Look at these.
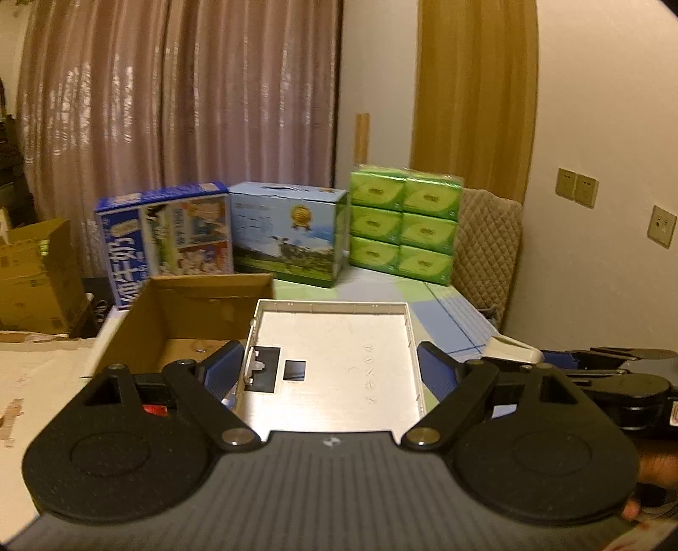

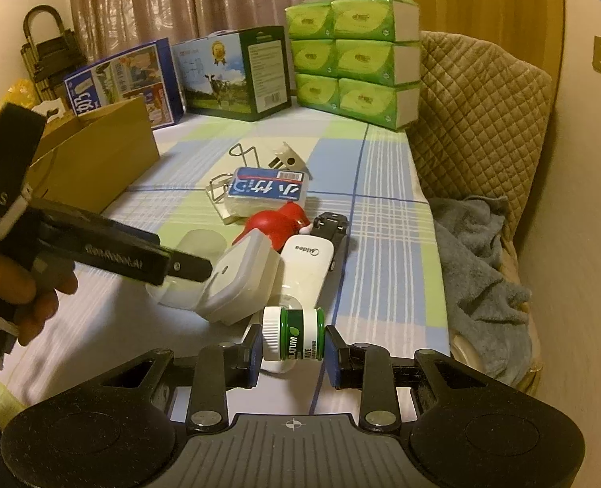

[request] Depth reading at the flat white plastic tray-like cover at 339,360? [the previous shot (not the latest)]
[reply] 148 mm
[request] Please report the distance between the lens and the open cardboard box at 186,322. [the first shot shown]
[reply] 502 mm
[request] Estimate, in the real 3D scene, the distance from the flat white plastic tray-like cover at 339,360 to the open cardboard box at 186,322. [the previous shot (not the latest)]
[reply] 438 mm
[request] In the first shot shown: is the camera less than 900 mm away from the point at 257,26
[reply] No
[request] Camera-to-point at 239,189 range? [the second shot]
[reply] 308 mm
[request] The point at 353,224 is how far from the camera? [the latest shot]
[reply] 310 mm
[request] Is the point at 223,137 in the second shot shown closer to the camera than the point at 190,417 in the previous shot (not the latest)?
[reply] No
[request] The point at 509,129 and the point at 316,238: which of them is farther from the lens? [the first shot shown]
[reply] The point at 509,129
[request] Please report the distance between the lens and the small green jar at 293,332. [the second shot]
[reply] 128 mm
